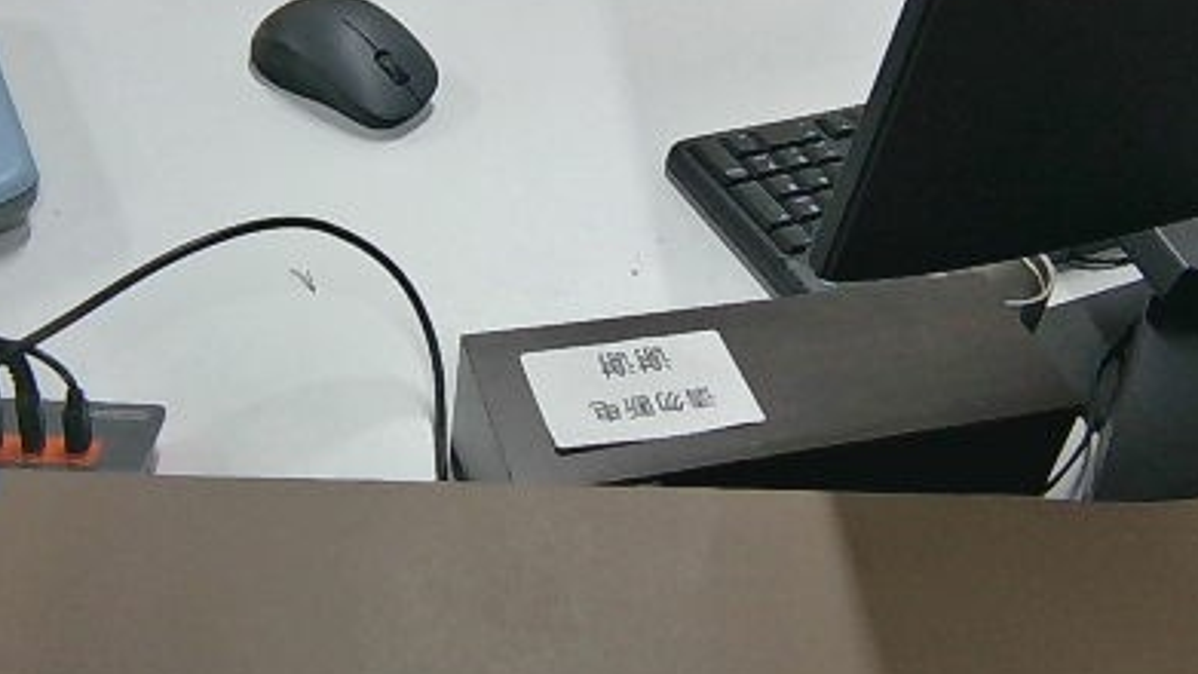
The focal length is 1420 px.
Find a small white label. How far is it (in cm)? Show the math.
Location: (660, 387)
Edge pixels: (536, 404), (740, 375)
Size in the image = √((740 − 536)² + (404 − 375)²) = 206 px
True size ≈ 7.8 cm
Depth = focal length × true size ÷ size in the image = 1420 × 7.8 ÷ 206 = 53.8 cm
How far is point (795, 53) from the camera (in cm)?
84.8
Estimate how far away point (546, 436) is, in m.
0.489
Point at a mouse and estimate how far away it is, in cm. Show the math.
Location: (332, 50)
Edge pixels: (267, 19), (432, 93)
Size in the image = √((432 − 267)² + (93 − 19)²) = 181 px
True size ≈ 9.6 cm
Depth = focal length × true size ÷ size in the image = 1420 × 9.6 ÷ 181 = 75.3 cm
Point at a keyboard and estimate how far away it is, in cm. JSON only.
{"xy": [761, 182], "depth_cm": 71.1}
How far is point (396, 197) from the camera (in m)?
0.688
